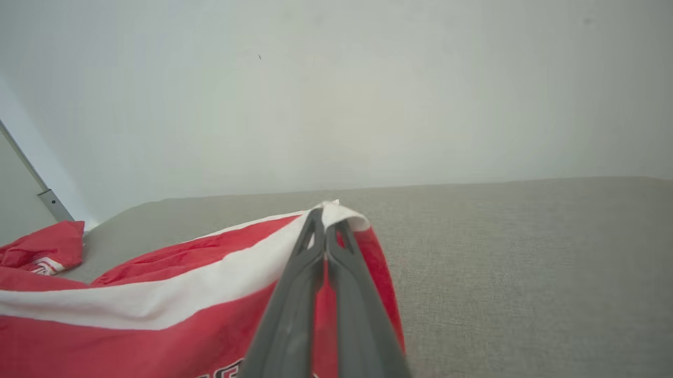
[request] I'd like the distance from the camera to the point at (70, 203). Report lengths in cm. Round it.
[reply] 102 centimetres
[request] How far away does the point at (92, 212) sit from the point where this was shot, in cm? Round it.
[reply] 100 centimetres
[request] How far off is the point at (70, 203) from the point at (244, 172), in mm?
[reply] 899 millimetres
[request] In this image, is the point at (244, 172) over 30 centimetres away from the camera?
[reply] Yep
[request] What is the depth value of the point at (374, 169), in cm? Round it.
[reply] 62 centimetres
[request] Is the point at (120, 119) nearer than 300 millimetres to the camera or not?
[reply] Nope
